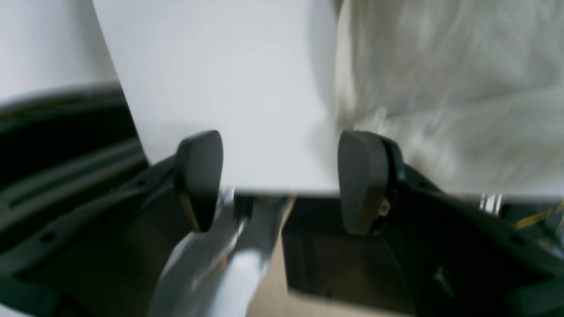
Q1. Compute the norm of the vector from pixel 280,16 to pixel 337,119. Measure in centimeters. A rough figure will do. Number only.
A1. 10

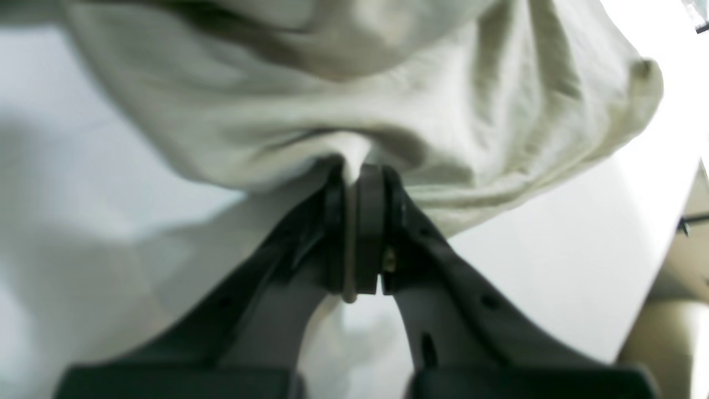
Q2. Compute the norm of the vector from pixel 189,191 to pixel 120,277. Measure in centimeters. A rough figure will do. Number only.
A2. 4

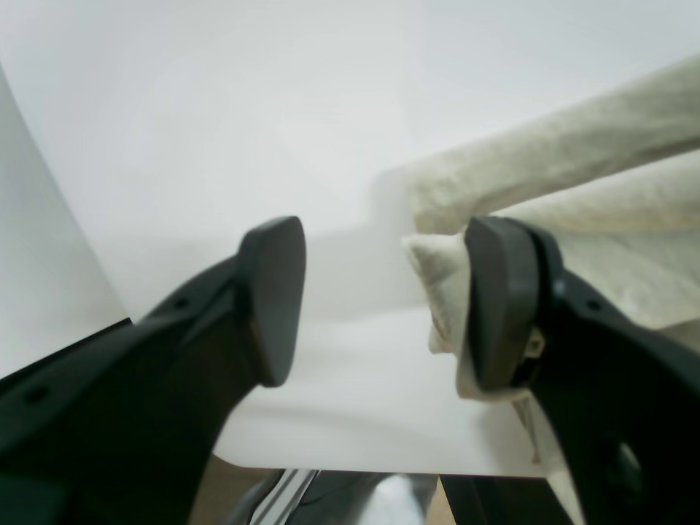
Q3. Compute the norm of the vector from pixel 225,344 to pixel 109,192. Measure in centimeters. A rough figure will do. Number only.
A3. 29

